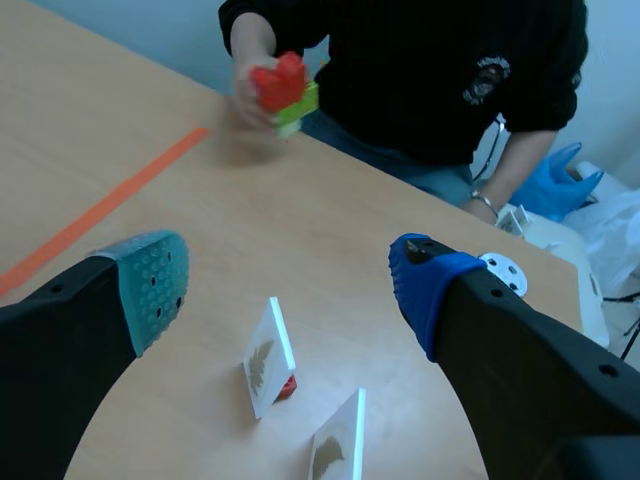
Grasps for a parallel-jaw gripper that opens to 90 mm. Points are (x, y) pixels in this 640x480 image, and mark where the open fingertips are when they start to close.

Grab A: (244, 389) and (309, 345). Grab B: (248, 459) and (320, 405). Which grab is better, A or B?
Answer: A

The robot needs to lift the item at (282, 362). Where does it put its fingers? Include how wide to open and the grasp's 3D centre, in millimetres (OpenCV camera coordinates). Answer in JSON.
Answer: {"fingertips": [[263, 301], [284, 406]], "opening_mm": 87, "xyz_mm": [-42, 88, 306]}

